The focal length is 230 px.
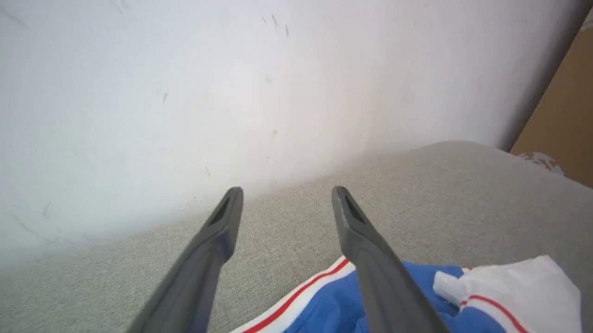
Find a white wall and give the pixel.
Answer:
(185,92)

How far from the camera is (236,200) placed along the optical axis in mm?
94

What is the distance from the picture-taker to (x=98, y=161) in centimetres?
30.2

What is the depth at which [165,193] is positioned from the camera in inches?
14.27

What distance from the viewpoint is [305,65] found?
1.114ft

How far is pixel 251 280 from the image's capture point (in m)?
0.191

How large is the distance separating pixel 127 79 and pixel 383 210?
0.335 m

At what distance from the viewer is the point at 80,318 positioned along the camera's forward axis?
0.169 m

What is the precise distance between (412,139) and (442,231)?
1.133ft

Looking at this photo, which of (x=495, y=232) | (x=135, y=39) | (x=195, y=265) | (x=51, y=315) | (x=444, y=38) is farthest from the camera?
(x=444, y=38)

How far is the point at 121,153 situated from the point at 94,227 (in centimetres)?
14.2

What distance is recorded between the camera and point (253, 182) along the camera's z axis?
41.4cm

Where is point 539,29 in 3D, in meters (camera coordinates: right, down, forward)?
(0.607, -0.326, 0.520)

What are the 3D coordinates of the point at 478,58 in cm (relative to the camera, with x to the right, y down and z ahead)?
(40.1, -22.5, 48.0)

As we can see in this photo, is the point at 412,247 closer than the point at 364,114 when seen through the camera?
Yes

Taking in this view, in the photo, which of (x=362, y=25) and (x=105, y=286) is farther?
(x=362, y=25)

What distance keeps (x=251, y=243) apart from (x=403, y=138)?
1.395 feet

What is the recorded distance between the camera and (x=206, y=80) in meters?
0.300
